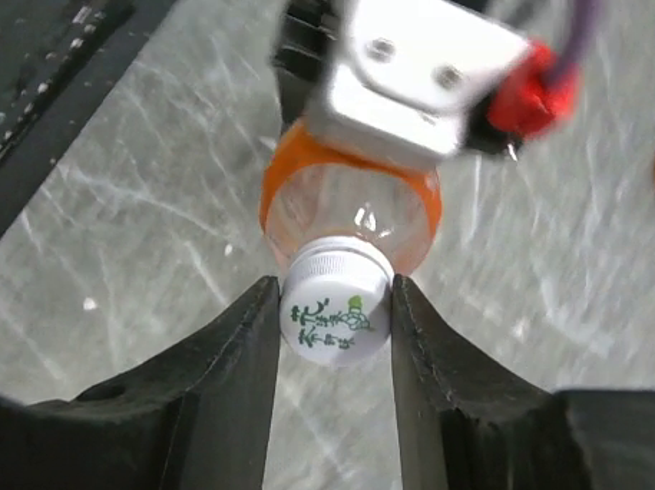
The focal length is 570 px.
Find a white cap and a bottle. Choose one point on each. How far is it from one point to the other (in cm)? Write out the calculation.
White cap: pixel (336, 298), depth ≈ 13.9 cm
Bottle: pixel (348, 222), depth ≈ 16.5 cm
Gap across the image ≈ 1.9 cm
Depth gap = 16.5 - 13.9 = 2.6 cm
Total distance = sqrt(gap across the image^2 + depth gap^2) = sqrt(1.9^2 + 2.6^2) = 3.2 cm
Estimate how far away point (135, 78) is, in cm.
40.2
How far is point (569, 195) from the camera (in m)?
0.55
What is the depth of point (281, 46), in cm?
20.5
